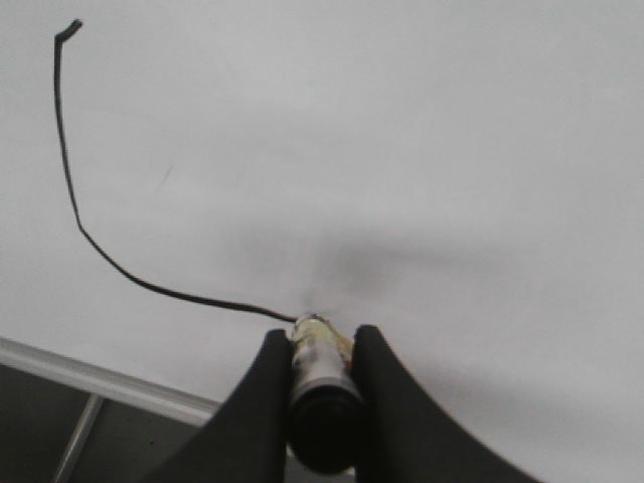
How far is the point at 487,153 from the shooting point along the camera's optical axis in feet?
0.531

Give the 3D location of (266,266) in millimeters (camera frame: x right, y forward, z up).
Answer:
(-25, 209, -15)

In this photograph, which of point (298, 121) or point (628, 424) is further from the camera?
point (628, 424)

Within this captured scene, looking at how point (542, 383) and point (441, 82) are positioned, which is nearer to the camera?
point (441, 82)

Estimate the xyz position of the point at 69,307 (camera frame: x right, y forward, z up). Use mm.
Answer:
(-130, 252, -39)

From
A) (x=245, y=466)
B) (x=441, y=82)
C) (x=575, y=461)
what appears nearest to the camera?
(x=245, y=466)

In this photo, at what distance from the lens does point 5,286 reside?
256mm

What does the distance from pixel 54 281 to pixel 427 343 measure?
0.597ft

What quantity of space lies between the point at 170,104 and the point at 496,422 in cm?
18.8

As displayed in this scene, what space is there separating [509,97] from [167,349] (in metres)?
0.195

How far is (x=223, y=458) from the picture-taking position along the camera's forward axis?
67 mm

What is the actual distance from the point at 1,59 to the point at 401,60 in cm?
15.7

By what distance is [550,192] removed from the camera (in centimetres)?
16.2

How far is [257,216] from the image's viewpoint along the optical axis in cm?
19.9

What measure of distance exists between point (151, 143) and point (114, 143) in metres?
0.017

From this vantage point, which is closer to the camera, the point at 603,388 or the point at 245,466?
the point at 245,466

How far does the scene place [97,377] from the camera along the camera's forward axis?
0.902 feet

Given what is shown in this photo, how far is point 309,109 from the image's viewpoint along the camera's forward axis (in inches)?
6.72

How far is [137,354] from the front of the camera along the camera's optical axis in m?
0.256

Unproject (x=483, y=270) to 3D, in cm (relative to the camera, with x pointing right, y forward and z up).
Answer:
(5.9, 18.4, -1.5)

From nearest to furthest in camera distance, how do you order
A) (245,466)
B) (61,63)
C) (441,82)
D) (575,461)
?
(245,466) < (441,82) < (61,63) < (575,461)

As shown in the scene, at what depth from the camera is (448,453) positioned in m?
0.068

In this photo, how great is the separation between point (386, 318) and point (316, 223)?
0.051 meters
